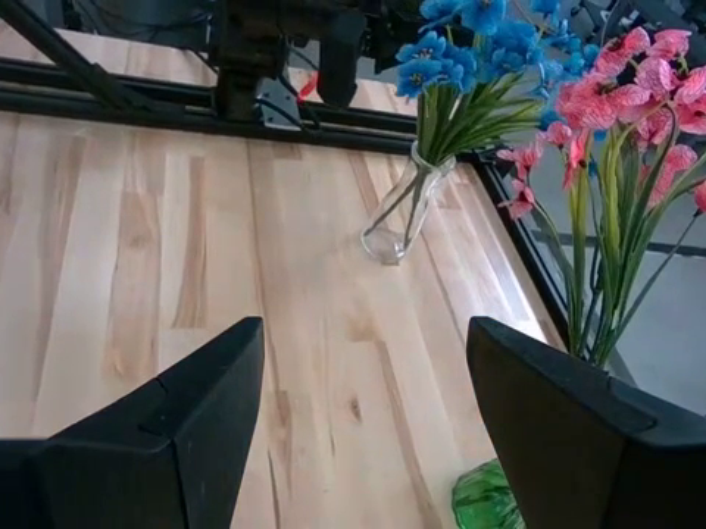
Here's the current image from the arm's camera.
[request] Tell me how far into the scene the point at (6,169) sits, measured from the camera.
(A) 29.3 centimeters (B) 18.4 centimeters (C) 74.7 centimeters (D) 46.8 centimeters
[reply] (D) 46.8 centimeters
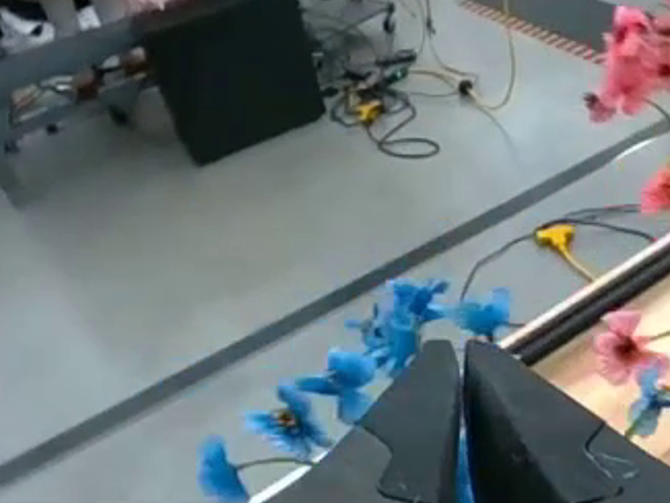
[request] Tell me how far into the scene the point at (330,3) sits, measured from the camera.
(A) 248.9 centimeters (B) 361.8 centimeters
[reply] (B) 361.8 centimeters
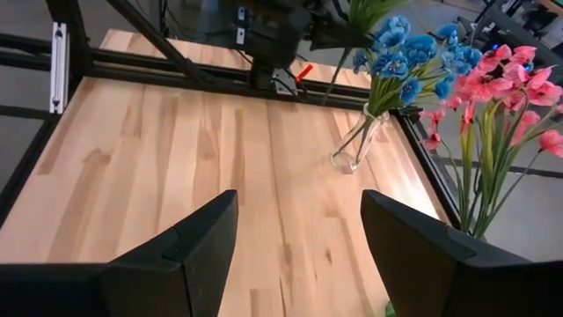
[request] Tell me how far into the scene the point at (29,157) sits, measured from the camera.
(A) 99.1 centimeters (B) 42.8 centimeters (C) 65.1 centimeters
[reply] (B) 42.8 centimeters
